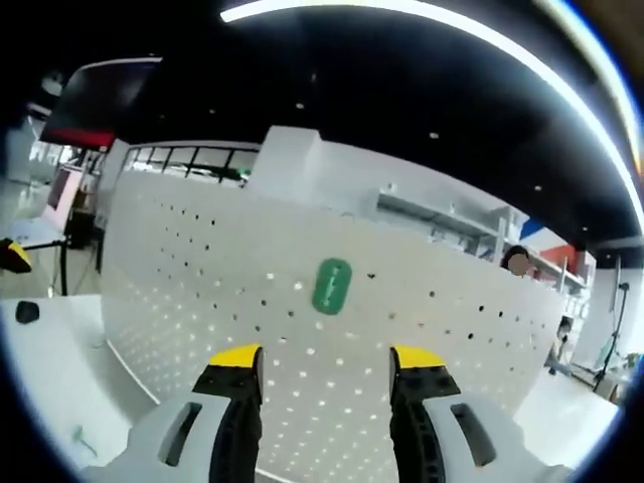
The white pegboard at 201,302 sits 18.6 centimeters from the camera.
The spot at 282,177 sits 255.3 centimeters from the camera.
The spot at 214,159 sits 343.6 centimeters from the camera.
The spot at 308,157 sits 254.7 centimeters from the camera.
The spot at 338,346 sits 16.0 centimeters from the camera.
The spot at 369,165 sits 261.5 centimeters from the camera.
